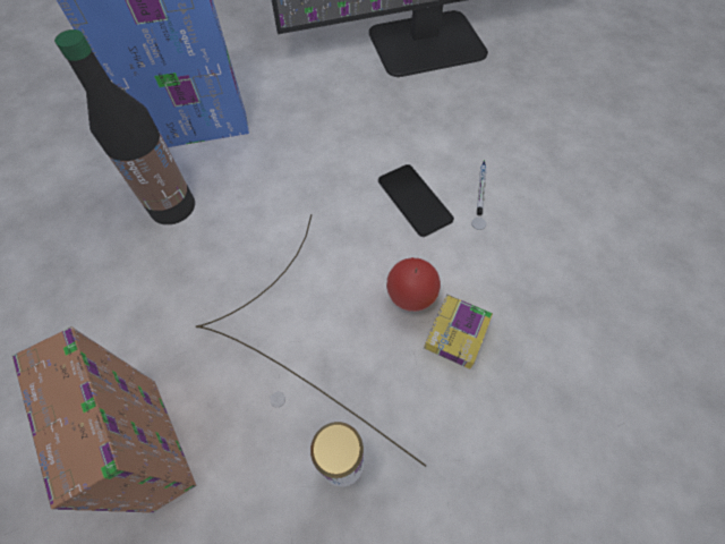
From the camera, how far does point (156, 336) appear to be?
64.4 centimetres

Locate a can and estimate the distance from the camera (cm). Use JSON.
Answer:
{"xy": [338, 453], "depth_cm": 44.2}

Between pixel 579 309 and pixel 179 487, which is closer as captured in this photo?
pixel 179 487

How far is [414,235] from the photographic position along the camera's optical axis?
0.725 meters

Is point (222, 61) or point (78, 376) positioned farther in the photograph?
point (222, 61)

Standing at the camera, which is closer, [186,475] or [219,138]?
[186,475]

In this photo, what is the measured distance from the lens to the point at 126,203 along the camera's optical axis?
0.758 meters

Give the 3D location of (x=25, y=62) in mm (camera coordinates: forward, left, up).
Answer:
(933, 696, 432)

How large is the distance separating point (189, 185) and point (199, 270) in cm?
17.3

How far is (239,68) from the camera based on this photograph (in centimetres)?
92.2

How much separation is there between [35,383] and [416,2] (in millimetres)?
865

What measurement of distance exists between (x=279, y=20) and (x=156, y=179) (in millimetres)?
394

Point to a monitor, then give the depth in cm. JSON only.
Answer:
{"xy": [394, 37], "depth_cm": 95.2}

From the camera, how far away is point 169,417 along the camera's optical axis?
0.589 meters

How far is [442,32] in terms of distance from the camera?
3.150ft

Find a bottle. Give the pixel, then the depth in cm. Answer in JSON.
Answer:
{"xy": [128, 136], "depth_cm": 57.5}

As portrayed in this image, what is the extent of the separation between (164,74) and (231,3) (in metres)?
0.453

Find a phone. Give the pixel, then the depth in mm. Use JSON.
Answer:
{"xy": [416, 201], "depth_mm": 747}

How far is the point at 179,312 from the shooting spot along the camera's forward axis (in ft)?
2.172

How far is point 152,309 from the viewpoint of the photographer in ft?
2.178

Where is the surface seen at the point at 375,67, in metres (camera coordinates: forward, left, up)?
(0.922, -0.027, 0.417)
